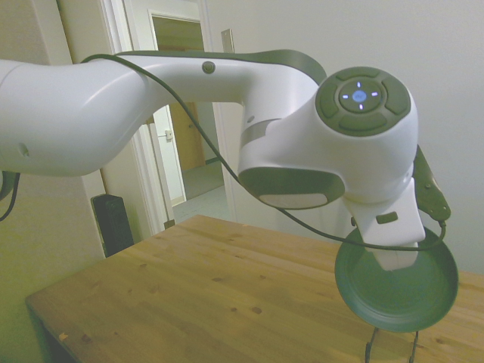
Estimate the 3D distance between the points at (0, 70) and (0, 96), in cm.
2.7
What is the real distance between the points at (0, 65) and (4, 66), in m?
0.005
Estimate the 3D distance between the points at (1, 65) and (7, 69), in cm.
1.0
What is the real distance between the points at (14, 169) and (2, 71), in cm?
9.0
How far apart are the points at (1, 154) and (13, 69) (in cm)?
7.7
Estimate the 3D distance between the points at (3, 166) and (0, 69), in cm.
8.9
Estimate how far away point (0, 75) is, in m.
0.26
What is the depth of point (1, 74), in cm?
25.8
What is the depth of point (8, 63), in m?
0.27
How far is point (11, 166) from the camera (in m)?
0.28
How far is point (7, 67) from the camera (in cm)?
26.4
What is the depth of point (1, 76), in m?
0.26
